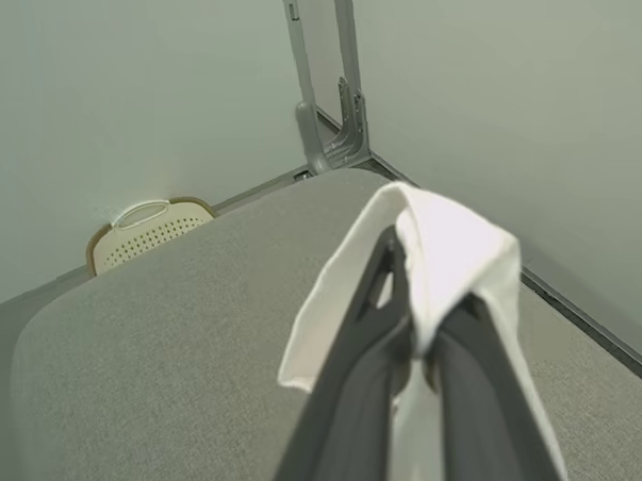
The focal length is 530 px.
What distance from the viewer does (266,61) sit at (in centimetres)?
92.0

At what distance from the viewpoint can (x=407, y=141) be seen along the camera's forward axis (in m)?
0.952

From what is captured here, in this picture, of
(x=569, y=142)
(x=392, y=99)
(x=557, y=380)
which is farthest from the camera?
(x=392, y=99)

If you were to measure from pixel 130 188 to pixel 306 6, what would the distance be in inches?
17.19

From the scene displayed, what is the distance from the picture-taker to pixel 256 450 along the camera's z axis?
0.479 metres

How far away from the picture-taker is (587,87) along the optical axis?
22.84 inches

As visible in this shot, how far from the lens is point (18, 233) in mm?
888

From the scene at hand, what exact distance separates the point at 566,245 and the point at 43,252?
83.6 cm

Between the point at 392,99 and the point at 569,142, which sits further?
the point at 392,99

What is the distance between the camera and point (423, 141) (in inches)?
35.81

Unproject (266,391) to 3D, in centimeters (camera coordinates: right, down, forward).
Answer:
(-4.8, 13.9, 51.5)

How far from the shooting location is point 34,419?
0.544 m

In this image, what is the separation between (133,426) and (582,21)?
2.034ft

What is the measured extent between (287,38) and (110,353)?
0.599 metres

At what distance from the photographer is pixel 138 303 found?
62.4 cm

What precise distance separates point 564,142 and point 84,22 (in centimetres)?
68.2

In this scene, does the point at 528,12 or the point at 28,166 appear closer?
the point at 528,12

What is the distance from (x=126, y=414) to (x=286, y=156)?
2.095 feet

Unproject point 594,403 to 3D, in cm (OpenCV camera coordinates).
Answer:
(23.2, 14.0, 43.0)

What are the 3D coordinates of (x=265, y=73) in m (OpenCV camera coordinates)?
(-0.096, -0.297, 0.933)

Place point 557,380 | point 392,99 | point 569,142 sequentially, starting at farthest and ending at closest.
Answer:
point 392,99
point 569,142
point 557,380

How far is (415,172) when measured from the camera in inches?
38.66
